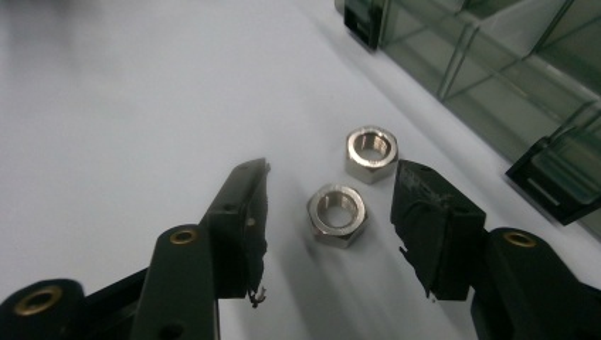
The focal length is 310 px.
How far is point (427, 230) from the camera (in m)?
0.076
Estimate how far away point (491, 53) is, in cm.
11.2
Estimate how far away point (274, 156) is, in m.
0.141
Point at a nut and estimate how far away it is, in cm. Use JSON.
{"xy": [372, 149], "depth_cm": 13.7}
